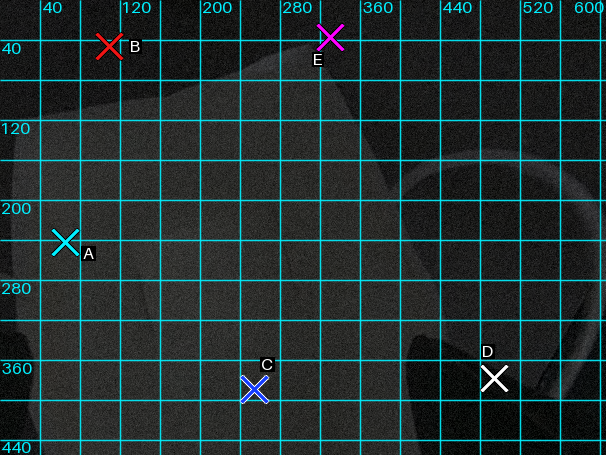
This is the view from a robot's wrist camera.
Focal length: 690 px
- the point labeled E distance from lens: 0.557 m
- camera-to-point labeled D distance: 0.115 m
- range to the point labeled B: 0.537 m
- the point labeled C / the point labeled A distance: 0.235 m
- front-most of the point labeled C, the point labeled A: the point labeled A
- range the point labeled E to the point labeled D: 0.476 m
